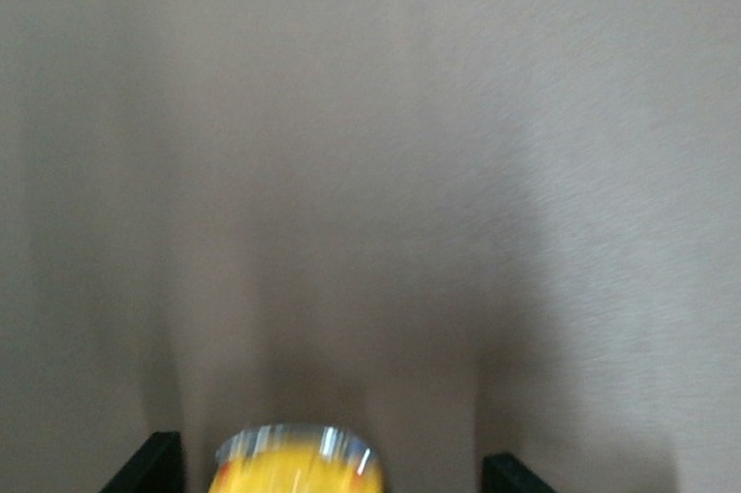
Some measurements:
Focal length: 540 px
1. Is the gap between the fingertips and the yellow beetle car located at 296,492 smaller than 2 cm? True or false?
false
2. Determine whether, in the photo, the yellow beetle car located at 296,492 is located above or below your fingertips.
below
